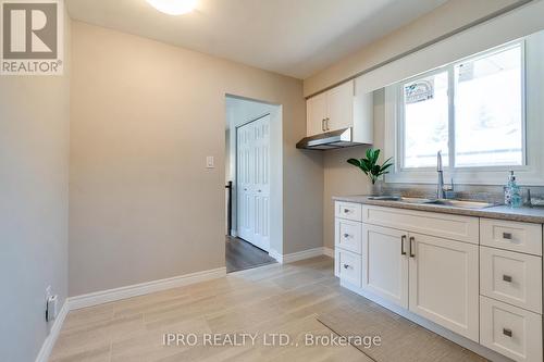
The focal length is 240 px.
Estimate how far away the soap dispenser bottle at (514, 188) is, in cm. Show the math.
Edges: (512, 170), (513, 206)
Actual span ~ 24.6 cm
Span in the image = sqrt((513 - 512)**2 + (206 - 170)**2) = 36 px
Distance = focal length * actual span / span in the image = 240 * 24.6 / 36 = 164.0 cm
